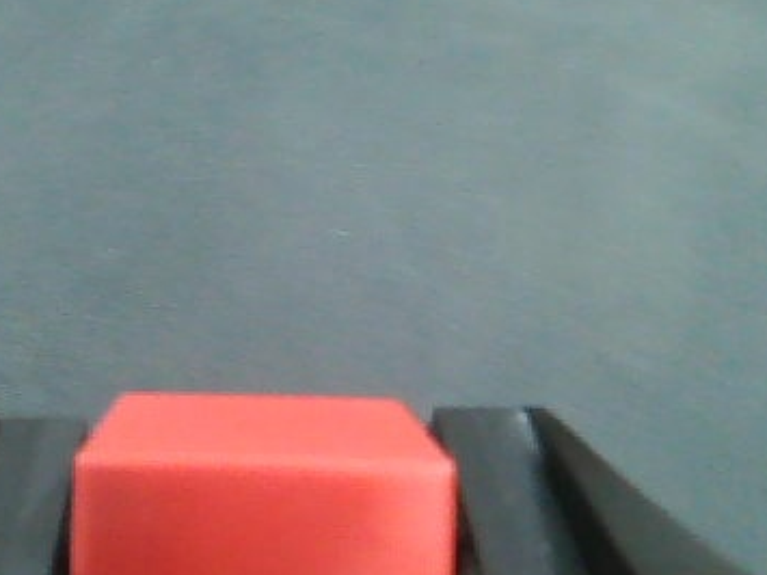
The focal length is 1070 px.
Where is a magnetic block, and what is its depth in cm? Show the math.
Position in the image: (262, 547)
Edge pixels: (72, 570), (452, 570)
Size in the image = 452 − 72 = 380 px
Real size ≈ 3.3 cm
Distance from the camera = focal length × real size / size in the image = 1070 × 3.3 / 380 = 9.3 cm
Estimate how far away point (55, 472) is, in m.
0.097
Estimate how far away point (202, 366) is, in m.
0.389
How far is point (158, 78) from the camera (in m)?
0.479
